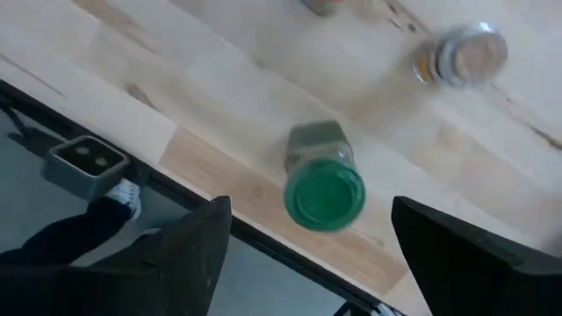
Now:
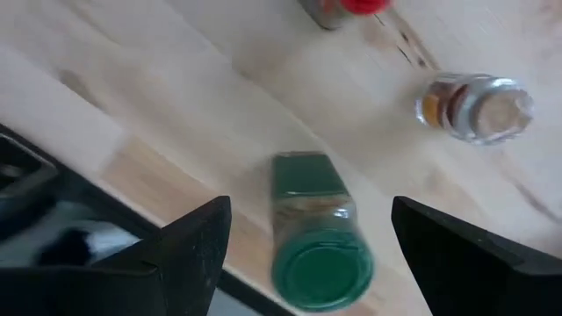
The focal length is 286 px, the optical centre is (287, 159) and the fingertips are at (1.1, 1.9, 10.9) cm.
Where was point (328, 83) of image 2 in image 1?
[331, 61]
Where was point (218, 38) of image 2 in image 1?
[236, 39]
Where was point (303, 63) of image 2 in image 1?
[307, 47]
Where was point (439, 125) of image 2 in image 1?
[431, 78]
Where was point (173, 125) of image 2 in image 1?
[211, 115]
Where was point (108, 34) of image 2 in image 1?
[155, 51]
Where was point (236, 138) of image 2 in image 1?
[260, 118]
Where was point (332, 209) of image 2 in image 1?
[332, 151]
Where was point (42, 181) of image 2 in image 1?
[120, 168]
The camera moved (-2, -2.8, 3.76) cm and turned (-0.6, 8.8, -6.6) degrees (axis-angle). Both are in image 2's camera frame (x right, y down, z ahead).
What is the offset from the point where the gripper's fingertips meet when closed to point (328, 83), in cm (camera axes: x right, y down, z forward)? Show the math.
Same point in image 1: (331, 61)
Lens distortion: small
Corrected for the turn = (331, 61) rotated by (0.6, -8.8, 6.6) degrees = (298, 62)
Disparity in x = 298 - 328 = -30 px
Pixels from centre = 298 - 287 = 11 px
Depth = (focal length * move right - pixels from centre * move ahead) / disparity = (286 * (-2) - 11 * 3.76) / (-30) = (-572 - 41.36) / (-30) = -613.36 / (-30) = 20.4 cm
Right of the camera = (x - centre x) * depth / focal length = (328 - 287) * 20.4 / 286 = 2.9 cm
Down from the camera = (y - centre y) * depth / focal length = (83 - 159) * 20.4 / 286 = -5.4 cm
From the fingertips = (right, down, depth) - fingertips = (2.9, -5.4, 20.4) - (1.1, 1.9, 10.9) = (1.8, -7.3, 9.5) cm
Between the fingers? no
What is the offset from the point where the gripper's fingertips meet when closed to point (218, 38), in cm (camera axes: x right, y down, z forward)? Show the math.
Same point in image 1: (236, 39)
Lens distortion: small
Corrected for the turn = (236, 39) rotated by (0.6, -8.8, 6.6) degrees = (204, 23)
Disparity in y = 23 - 38 = -15 px
Pixels from centre = 23 - 159 = -136 px
Depth = (focal length * move down - pixels from centre * move ahead) / disparity = (286 * (-2.8) - (-136) * 3.76) / (-15) = (-800.8 - (-511.36)) / (-15) = -289.44 / (-15) = 19.3 cm
Right of the camera = (x - centre x) * depth / focal length = (218 - 287) * 19.3 / 286 = -4.7 cm
Down from the camera = (y - centre y) * depth / focal length = (38 - 159) * 19.3 / 286 = -8.2 cm
From the fingertips = (right, down, depth) - fingertips = (-4.7, -8.2, 19.3) - (1.1, 1.9, 10.9) = (-5.8, -10.1, 8.4) cm
Between the fingers? no
